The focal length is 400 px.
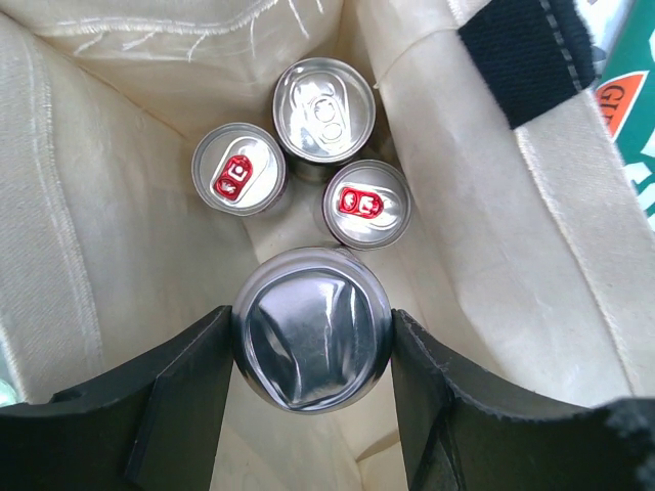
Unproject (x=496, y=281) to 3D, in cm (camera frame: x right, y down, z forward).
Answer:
(7.6, 1.5, 18.6)

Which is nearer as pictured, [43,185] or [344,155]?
[43,185]

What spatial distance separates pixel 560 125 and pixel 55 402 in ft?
0.489

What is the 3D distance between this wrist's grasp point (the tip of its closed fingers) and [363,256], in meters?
0.216

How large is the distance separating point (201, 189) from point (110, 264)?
9.1 cm

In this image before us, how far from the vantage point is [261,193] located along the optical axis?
22.4 centimetres

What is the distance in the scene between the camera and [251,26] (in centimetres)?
13.1

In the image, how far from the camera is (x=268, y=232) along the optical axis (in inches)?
13.84

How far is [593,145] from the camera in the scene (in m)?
0.125

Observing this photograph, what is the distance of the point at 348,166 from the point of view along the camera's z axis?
0.223 meters

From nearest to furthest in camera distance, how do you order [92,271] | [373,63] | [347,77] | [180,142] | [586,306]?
1. [92,271]
2. [586,306]
3. [373,63]
4. [347,77]
5. [180,142]

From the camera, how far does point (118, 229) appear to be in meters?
0.147

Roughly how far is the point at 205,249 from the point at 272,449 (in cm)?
12.3

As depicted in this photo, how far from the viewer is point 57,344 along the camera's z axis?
0.112m

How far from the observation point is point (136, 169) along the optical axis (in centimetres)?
17.2

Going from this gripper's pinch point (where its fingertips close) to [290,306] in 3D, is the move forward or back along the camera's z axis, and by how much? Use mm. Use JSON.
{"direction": "back", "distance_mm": 22}

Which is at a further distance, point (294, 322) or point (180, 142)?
point (180, 142)

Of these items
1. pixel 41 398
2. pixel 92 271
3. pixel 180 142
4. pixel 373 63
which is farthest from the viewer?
pixel 180 142

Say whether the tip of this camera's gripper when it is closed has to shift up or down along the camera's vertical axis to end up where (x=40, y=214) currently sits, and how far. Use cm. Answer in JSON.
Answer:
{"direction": "up", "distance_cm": 3.4}

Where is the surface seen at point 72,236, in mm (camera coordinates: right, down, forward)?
(-82, -4, 124)

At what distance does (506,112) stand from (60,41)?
146 mm

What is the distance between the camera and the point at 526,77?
12.3 cm

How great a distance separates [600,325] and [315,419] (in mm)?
232

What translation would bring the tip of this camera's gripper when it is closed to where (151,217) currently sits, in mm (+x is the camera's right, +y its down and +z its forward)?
(-74, -39, 31)

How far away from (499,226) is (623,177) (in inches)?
1.93

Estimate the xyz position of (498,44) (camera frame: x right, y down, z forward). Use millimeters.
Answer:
(51, -63, 122)

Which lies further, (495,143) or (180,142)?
(180,142)
